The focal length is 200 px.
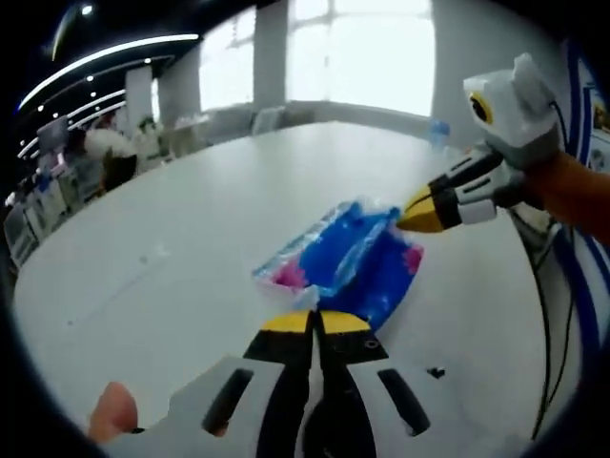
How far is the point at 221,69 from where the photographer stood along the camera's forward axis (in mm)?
2511

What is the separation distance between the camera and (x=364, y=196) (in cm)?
41.3

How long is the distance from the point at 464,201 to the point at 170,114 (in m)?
6.097

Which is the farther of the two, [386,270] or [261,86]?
[261,86]

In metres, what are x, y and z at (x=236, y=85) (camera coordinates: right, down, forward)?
(-1.233, -2.243, 2.544)

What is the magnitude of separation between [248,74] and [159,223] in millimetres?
3119

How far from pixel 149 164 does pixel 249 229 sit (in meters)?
2.618

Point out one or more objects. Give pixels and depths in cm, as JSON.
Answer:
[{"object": "white table", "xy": [191, 229], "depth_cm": 30.4}, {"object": "blue plastic packet", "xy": [348, 260], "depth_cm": 14.5}]

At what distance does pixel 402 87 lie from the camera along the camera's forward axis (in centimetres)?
150.4

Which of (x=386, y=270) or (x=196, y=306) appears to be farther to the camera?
(x=196, y=306)

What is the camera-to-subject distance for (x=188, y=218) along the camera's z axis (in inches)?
13.05

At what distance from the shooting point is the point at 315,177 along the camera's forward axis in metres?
0.486

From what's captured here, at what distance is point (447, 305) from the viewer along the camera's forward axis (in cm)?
19.1

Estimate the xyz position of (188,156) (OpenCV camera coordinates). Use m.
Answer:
(-0.532, -0.286, 0.711)

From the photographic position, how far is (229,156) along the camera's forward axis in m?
0.658

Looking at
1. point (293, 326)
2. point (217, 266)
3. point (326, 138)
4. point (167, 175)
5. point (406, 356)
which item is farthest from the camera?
point (326, 138)

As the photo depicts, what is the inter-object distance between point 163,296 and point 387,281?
251 mm

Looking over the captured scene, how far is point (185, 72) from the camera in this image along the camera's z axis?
9.640ft
